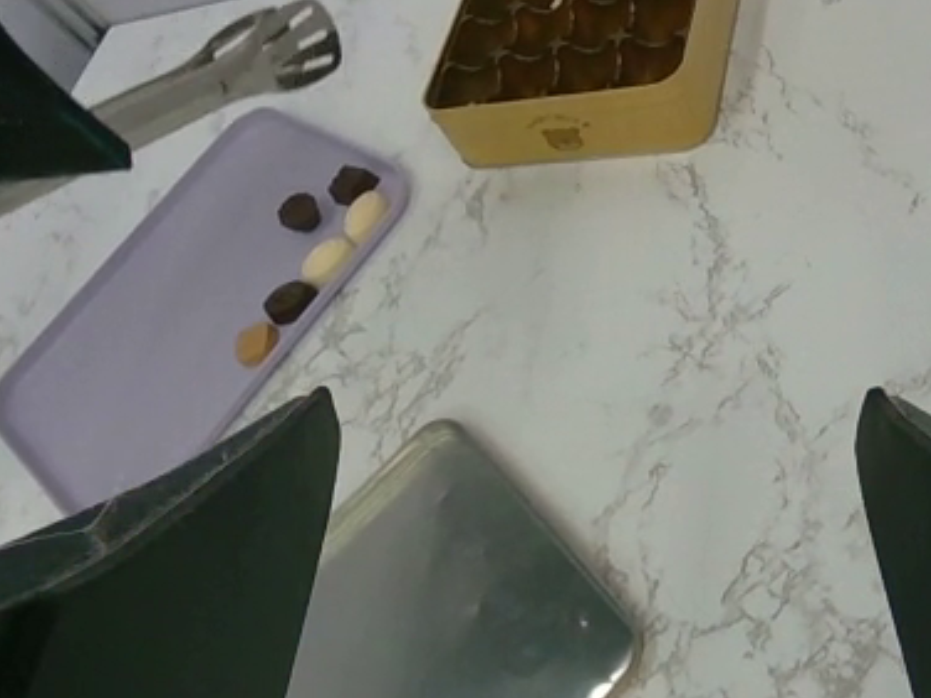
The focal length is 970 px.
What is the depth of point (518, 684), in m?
0.448
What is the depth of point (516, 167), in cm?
63.9
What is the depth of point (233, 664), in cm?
10.8
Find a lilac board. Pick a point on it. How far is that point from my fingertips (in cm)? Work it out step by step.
Where the fingertips would meet: at (592, 419), depth ≈ 14.9 cm
Lilac board: at (132, 379), depth ≈ 66.6 cm
Ahead = object depth - fingertip depth = 66.6 - 14.9 = 51.7 cm
Right of the fingertips ≈ -32.5 cm
Down from the fingertips ≈ 4.5 cm
Distance = √(ahead² + right² + down²) = √(51.7² + (-32.5)² + 4.5²) = 61.2 cm
